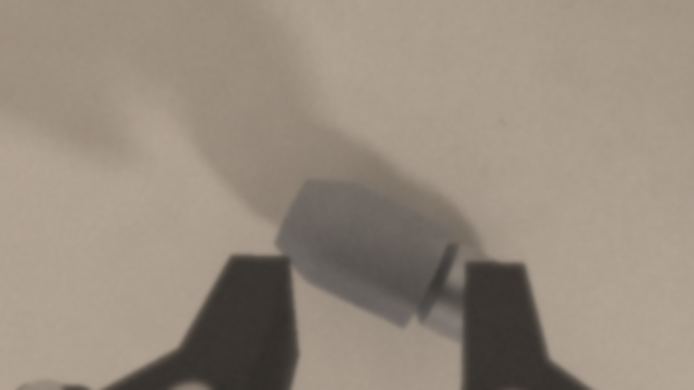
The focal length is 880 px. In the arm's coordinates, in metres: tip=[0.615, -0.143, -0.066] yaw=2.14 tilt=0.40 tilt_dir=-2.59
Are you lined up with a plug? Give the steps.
Plug: at (377, 254)
Where the gripper would land: (384, 290)
Offset right in the picture ≈ -0.001 m
Offset up in the picture ≈ 0.006 m
Picture right, in the arm's axes = (cos(yaw), sin(yaw)) = (cos(2.14), sin(2.14)) = (-0.539, 0.842)
Picture up, in the arm's axes = (-sin(yaw), cos(yaw)) = (-0.842, -0.539)
Move = offset right · picture right + offset up · picture up = -0.001 · (-0.539, 0.842) + 0.006 · (-0.842, -0.539) = (-0.005, -0.004) m
Goal = tip + move = (0.615, -0.143) + (-0.005, -0.004) = (0.610, -0.147) m
Distance to move = √((-0.005)² + (-0.004)²) = 0.006 m
Lined up (within 0.02 m)? 0.006 < 0.02, so yes
